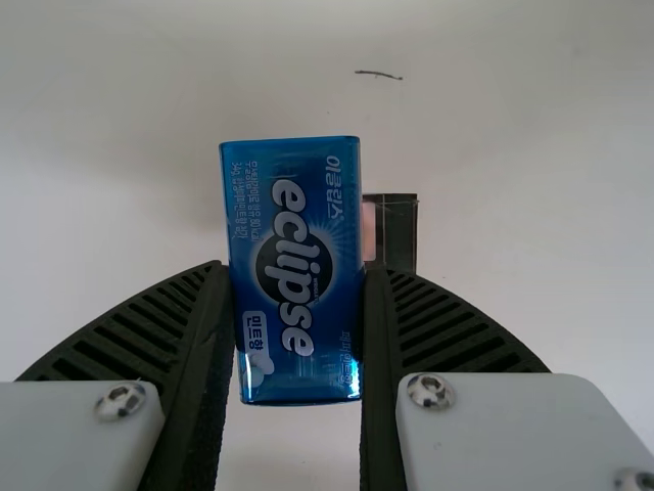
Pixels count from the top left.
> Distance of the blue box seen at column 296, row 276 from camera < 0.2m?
Yep
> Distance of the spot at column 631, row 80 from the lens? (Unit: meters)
That's 0.187m.
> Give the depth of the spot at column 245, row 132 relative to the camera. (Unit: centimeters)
18.3cm from the camera.
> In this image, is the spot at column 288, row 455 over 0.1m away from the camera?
Yep
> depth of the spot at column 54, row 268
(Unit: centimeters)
19.0cm or so.
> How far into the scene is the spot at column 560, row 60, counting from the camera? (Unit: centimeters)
That's 18.4cm.
